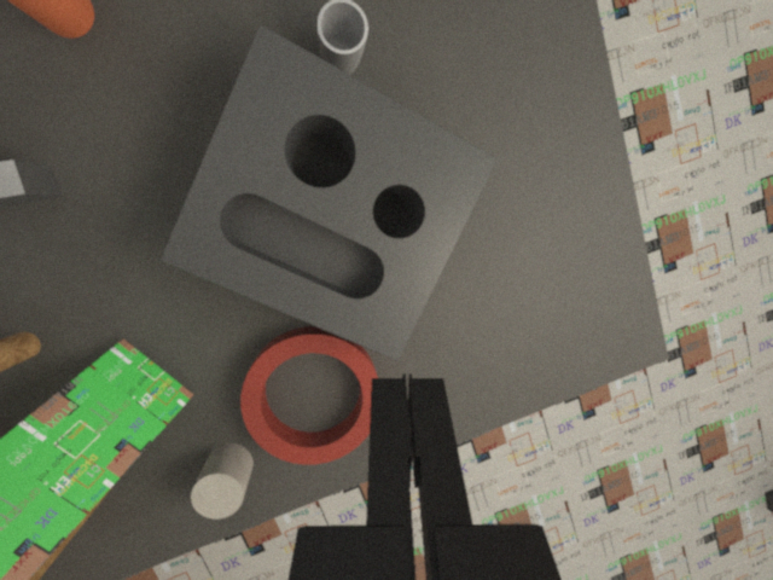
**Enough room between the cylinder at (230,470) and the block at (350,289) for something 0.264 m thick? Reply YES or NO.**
NO

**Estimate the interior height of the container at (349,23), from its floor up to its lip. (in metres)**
0.043 m

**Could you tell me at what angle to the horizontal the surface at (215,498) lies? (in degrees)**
0 deg

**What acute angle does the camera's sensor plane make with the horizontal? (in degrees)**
13 deg

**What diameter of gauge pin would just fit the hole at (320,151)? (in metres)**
0.042 m

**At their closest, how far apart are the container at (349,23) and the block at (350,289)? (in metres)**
0.011 m

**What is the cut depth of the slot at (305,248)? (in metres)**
0.028 m

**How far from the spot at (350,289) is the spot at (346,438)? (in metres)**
0.119 m

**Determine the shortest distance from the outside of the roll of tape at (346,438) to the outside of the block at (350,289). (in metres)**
0.011 m

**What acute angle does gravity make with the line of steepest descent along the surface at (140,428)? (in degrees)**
39 deg

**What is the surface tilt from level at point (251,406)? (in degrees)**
0 deg

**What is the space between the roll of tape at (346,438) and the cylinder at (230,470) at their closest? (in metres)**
0.021 m

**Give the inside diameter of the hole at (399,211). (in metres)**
0.034 m

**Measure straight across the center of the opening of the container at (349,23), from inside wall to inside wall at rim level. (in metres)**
0.026 m

